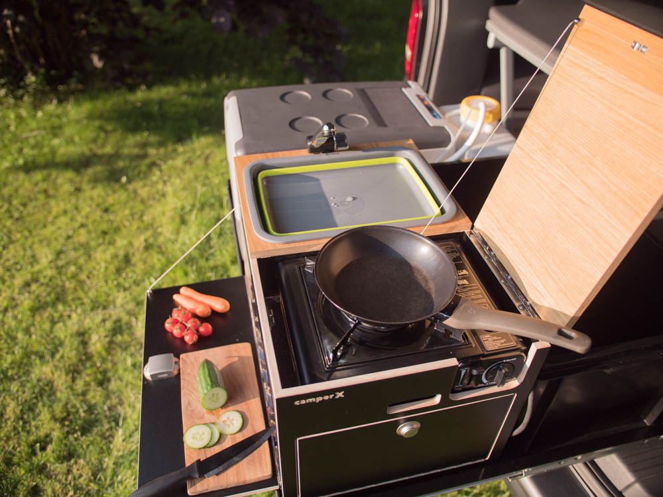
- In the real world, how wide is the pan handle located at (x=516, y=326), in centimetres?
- The pan handle located at (x=516, y=326): about 2.6 cm.
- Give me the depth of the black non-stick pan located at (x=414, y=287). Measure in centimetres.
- Its depth is about 97.6 cm.
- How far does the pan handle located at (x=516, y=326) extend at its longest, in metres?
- Somewhere around 0.176 m.
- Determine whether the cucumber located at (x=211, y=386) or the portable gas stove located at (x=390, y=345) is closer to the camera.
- It looks like the portable gas stove is nearer.
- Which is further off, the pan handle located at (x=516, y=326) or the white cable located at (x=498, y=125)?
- The white cable, it's more distant.
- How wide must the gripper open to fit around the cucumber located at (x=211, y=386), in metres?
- About 0.041 m across.
